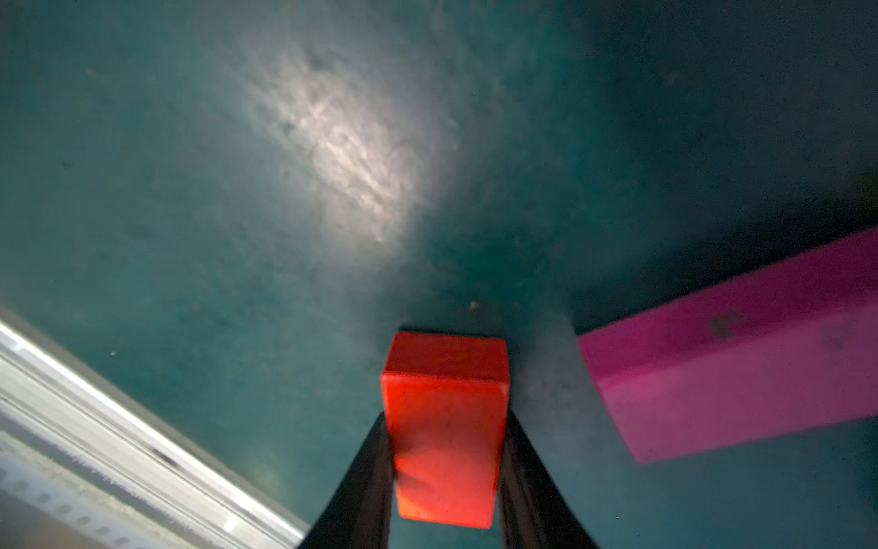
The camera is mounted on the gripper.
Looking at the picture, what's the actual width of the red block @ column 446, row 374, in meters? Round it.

0.03 m

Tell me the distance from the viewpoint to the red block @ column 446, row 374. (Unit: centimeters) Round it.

7 cm

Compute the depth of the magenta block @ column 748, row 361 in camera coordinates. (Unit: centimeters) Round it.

6 cm

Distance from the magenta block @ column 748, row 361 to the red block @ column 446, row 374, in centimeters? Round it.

6 cm

